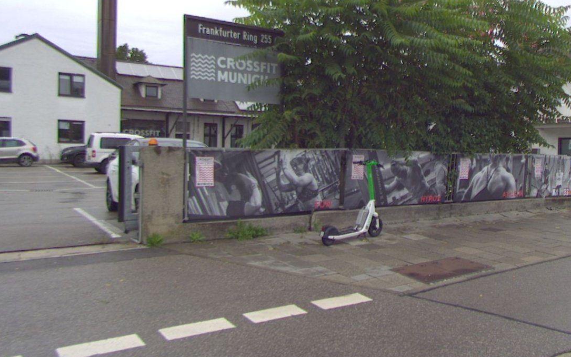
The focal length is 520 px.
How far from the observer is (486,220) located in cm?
958

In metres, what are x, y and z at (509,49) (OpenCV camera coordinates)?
(4.60, -2.56, 10.18)

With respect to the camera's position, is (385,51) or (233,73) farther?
(385,51)

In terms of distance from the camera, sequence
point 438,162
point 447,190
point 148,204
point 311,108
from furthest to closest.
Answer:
1. point 447,190
2. point 438,162
3. point 311,108
4. point 148,204

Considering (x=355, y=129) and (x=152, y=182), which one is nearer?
(x=152, y=182)

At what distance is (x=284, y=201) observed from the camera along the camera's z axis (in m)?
8.13

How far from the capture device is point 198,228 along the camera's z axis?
7.45 meters

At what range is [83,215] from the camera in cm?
1033

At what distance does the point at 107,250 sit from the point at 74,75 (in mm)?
30167

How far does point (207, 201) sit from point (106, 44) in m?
41.2

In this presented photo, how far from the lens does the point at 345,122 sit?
850 centimetres

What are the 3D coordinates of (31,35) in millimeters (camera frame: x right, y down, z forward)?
(-14600, -8105, 32762)

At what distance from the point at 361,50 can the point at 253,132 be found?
216 centimetres

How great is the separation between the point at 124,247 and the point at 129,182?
3.01 ft

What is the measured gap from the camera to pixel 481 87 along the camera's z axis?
952 cm

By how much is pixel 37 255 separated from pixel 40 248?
34 centimetres

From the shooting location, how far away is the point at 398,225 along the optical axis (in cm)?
885

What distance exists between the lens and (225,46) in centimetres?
783

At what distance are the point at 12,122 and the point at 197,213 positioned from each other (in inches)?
1147

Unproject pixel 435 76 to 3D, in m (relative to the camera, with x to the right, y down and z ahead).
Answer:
(2.57, -1.68, 8.68)

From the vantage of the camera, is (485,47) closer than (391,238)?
No

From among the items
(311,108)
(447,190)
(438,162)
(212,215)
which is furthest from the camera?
(447,190)

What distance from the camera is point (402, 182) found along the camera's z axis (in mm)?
9232
